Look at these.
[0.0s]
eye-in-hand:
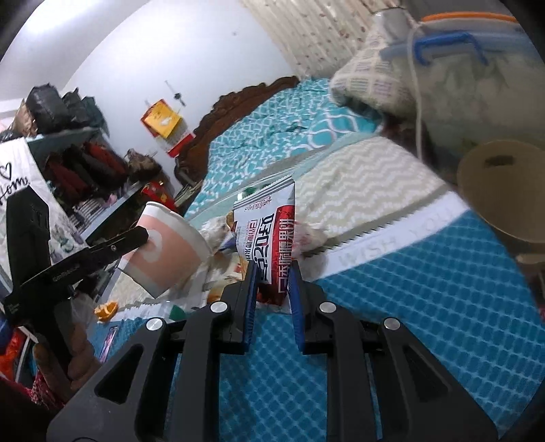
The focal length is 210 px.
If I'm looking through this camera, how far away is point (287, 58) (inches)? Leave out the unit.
75.3
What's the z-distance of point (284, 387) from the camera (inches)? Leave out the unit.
5.6
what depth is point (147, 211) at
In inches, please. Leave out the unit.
8.0
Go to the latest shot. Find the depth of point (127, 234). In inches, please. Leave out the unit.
6.4
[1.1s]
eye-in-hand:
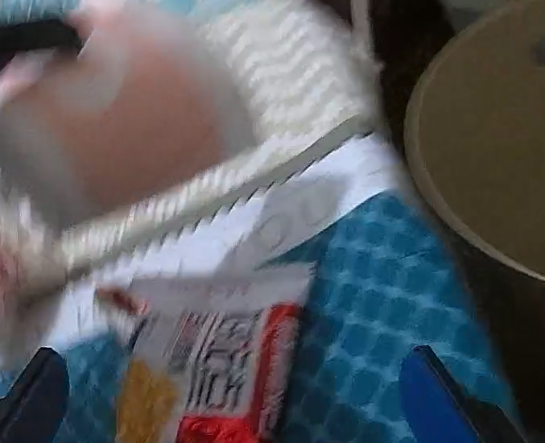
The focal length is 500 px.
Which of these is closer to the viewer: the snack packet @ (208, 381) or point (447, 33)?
snack packet @ (208, 381)
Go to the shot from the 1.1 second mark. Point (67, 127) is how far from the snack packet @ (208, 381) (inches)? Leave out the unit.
3.6
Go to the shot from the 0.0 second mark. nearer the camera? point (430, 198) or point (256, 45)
point (430, 198)
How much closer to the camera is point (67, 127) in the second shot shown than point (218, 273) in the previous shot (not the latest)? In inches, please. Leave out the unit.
8.4
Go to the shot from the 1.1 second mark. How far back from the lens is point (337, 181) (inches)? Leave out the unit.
8.1
